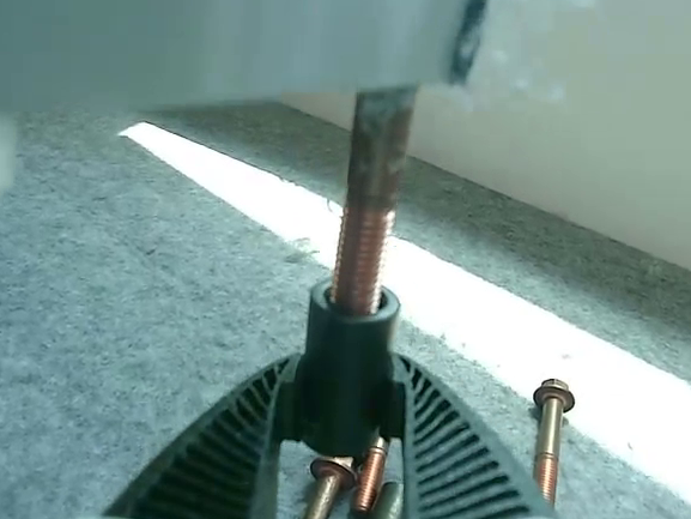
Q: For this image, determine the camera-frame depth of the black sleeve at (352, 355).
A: The depth is 11.2 cm.
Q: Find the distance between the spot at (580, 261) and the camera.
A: Looks like 40.7 cm.
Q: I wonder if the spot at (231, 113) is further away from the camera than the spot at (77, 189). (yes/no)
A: Yes
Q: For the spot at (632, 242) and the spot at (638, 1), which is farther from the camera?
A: The spot at (632, 242) is more distant.
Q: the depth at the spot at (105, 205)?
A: 41.5 cm, roughly.
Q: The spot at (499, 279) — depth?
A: The depth is 37.7 cm.
